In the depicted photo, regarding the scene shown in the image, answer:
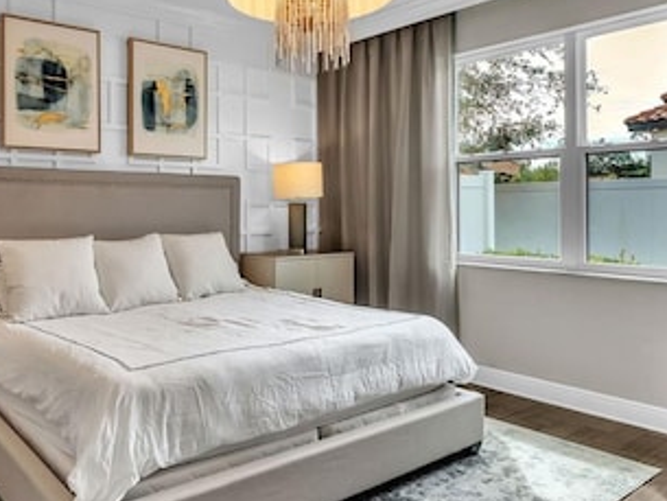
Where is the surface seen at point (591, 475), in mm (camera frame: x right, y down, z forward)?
(1094, 966, 2965)

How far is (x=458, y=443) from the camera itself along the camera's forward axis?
294cm

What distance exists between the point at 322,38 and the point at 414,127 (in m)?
2.37

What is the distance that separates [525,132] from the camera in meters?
4.13

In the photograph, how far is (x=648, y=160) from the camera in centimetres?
363

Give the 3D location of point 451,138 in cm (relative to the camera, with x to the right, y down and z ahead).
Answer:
(78, -77, 438)

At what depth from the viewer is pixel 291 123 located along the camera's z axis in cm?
500

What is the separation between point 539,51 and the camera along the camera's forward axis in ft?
13.3

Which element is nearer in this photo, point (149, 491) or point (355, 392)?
point (149, 491)

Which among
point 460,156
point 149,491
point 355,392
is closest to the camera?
point 149,491

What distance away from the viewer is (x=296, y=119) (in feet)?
16.5

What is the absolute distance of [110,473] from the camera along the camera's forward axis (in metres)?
1.76

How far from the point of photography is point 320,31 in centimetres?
220

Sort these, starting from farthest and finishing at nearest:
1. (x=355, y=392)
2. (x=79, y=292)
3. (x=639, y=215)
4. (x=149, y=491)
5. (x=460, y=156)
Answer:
(x=460, y=156)
(x=639, y=215)
(x=79, y=292)
(x=355, y=392)
(x=149, y=491)

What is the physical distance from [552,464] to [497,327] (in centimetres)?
131

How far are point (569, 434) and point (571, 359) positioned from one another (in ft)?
1.88

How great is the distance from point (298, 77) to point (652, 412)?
130 inches

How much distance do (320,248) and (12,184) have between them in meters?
2.52

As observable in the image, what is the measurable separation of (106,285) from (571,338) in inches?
106

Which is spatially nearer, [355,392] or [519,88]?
[355,392]

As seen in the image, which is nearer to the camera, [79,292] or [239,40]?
[79,292]

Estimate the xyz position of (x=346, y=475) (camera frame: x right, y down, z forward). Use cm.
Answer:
(3, 84, 243)

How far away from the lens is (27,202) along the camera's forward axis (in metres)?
3.43
